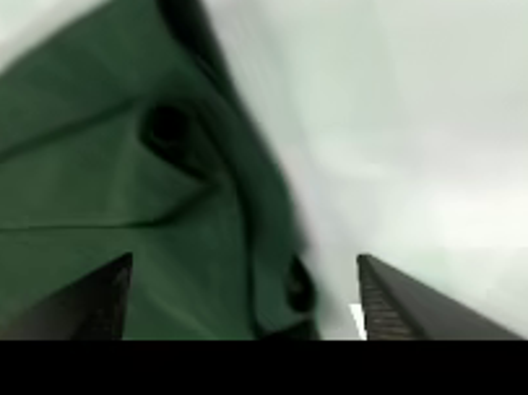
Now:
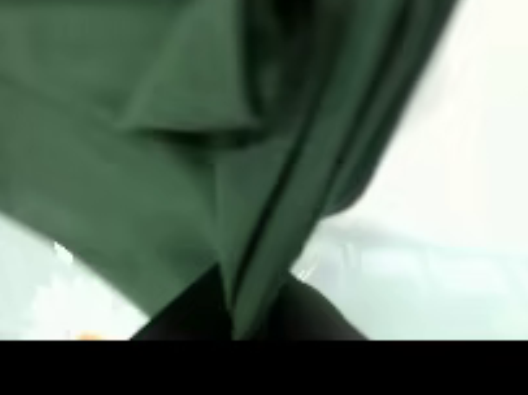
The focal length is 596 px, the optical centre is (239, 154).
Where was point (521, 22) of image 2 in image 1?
[385, 219]
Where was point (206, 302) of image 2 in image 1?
on the gripper
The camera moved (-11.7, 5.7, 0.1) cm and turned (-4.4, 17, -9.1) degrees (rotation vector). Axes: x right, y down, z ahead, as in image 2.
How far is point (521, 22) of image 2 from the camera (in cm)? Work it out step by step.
Match in image 1: (385, 219)
Lens distortion: small
With the camera's turn undone = (385, 219) rotated by (4.4, -17, 9.1) degrees = (198, 179)
Disparity in x = 198 - 521 = -323 px
Pixels from centre = 198 - 239 = -41 px
Depth = (focal length × move right - pixels from centre × move ahead) / disparity = (596 × (-11.7) - (-41) × 0.1) / (-323) = (-6973.2 - (-4.1)) / (-323) = -6969.1 / (-323) = 21.6 cm
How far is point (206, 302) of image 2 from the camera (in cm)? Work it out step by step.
Match in image 1: it moves with the camera, so can't triangulate
Depth ≈ 15.1 cm
